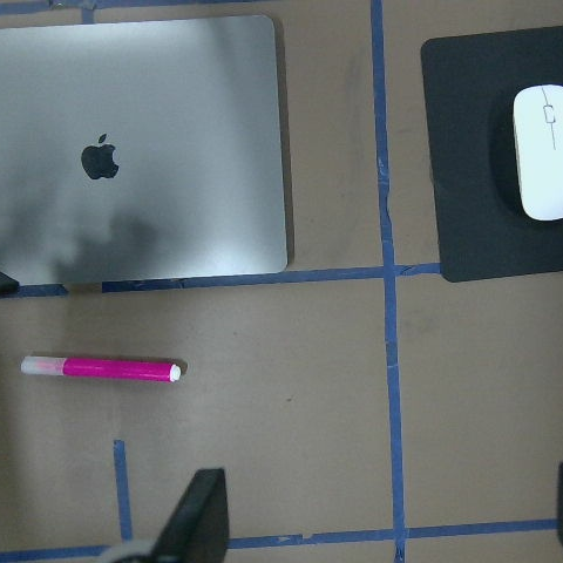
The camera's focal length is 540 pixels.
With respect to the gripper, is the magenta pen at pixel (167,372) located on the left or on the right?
Going by the photo, left.
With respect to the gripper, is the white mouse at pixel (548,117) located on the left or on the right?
Going by the photo, right.
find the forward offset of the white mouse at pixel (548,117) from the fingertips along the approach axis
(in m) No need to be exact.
Roughly 0.30 meters.
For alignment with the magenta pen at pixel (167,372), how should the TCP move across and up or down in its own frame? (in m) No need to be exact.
Move the gripper 0.17 meters left and 0.05 meters down.
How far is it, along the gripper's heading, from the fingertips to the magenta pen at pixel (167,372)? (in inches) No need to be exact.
The magenta pen at pixel (167,372): 12 inches.
